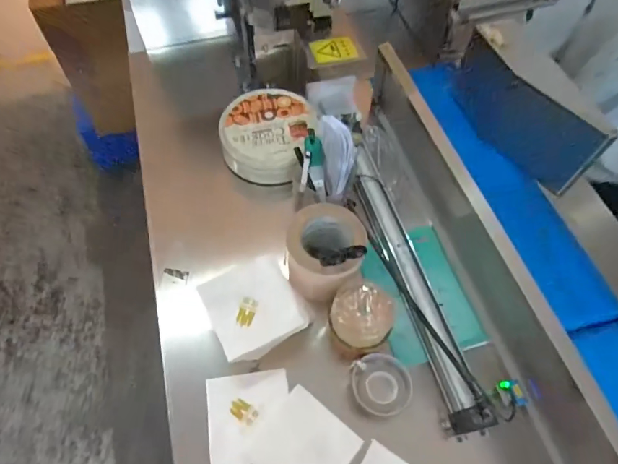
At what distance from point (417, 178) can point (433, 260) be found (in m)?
0.177

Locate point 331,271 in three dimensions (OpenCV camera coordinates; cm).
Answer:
(3.0, 5.5, 59.5)

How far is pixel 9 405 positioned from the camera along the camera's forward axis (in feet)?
4.097

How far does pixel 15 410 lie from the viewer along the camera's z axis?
1244 millimetres

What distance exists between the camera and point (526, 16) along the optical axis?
1.492 metres

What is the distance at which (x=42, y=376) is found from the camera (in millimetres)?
1309

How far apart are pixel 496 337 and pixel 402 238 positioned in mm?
199

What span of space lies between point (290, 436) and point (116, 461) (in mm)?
905

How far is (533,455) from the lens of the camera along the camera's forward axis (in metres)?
0.588

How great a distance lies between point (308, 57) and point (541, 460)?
2.365ft

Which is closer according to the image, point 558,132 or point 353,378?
point 353,378

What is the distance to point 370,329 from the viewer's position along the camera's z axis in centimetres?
56.2

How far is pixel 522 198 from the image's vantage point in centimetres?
82.5

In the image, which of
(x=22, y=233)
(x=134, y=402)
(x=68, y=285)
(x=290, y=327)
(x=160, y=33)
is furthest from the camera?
(x=160, y=33)

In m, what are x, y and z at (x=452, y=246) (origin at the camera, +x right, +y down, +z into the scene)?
(0.244, 0.025, 0.746)

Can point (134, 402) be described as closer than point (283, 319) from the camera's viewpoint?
No

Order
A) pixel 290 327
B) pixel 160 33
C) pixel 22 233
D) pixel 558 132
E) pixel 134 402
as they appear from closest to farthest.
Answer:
1. pixel 290 327
2. pixel 558 132
3. pixel 134 402
4. pixel 22 233
5. pixel 160 33

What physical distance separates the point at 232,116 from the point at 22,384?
115.3 centimetres

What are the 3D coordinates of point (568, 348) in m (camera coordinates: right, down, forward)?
(0.292, 0.131, 0.502)

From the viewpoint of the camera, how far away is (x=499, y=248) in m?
0.575

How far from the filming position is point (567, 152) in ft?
2.446

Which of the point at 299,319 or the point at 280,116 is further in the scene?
the point at 280,116

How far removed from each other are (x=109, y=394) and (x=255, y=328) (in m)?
0.975
